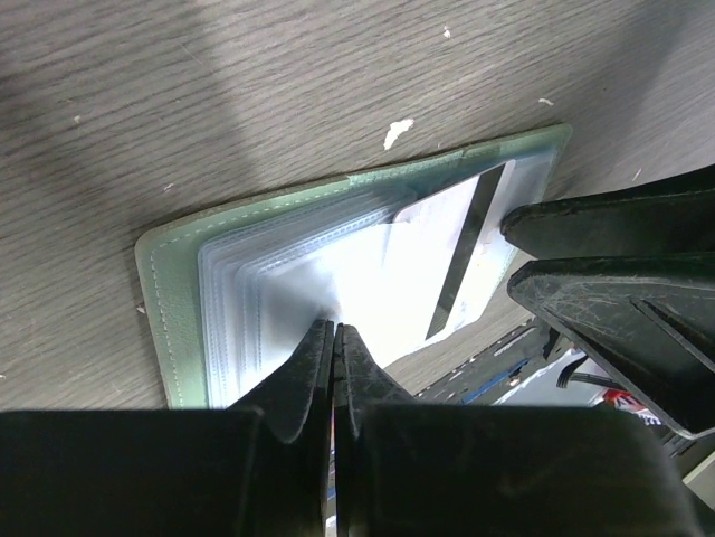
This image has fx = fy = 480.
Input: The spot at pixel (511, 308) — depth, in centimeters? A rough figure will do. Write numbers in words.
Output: Twenty-eight centimetres.
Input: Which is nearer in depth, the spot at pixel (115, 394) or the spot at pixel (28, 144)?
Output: The spot at pixel (28, 144).
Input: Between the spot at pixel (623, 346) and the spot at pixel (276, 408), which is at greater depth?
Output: The spot at pixel (623, 346).
